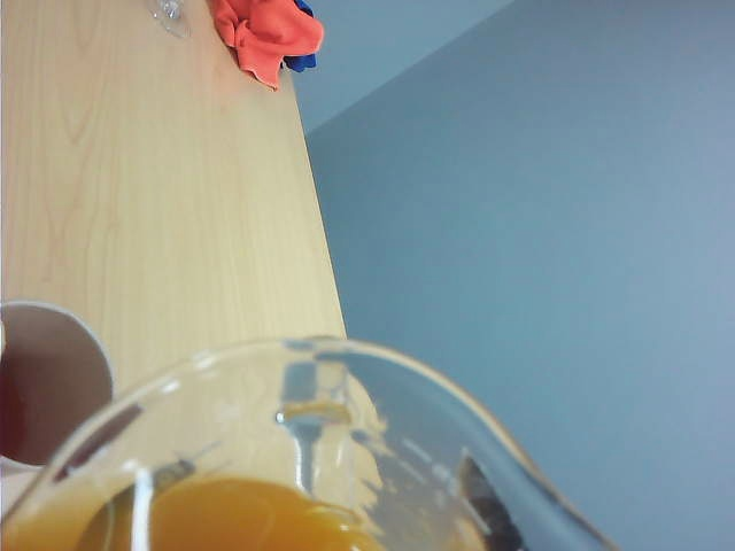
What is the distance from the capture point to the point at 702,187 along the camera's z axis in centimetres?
153.0

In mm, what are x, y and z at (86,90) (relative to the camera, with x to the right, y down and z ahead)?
(-254, -163, 464)

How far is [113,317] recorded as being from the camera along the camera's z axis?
38.6 centimetres

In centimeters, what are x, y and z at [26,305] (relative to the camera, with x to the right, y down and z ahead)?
(-15.5, 1.4, 23.4)

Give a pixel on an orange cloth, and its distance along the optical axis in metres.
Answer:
[267,31], 0.769 metres

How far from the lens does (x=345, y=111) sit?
97.46 inches

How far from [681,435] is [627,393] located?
0.529 feet

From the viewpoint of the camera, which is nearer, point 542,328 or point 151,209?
point 151,209

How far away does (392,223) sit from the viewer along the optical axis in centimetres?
211.2

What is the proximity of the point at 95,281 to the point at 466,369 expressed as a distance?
57.87 inches

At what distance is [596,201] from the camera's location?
5.527 ft

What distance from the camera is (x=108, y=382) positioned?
0.838 feet

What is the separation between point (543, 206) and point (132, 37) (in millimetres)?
1475

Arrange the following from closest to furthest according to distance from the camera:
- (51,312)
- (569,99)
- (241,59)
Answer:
(51,312)
(241,59)
(569,99)

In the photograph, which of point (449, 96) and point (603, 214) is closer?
point (603, 214)

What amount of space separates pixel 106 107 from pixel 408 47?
1999 mm

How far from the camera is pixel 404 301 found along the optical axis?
195.1cm

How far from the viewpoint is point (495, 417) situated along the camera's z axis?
1574 mm
